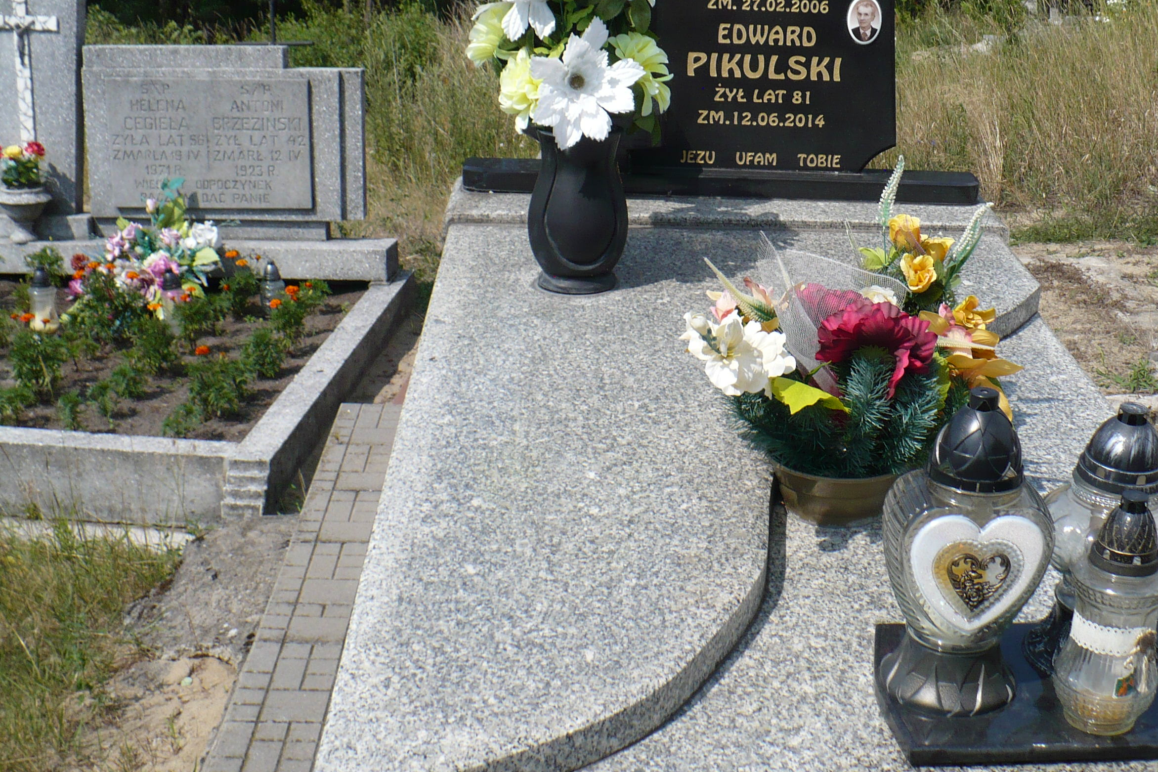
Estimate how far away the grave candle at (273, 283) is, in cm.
421.6
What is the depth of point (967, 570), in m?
1.655
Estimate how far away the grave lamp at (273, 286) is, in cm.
421.6
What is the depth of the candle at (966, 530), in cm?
172.5
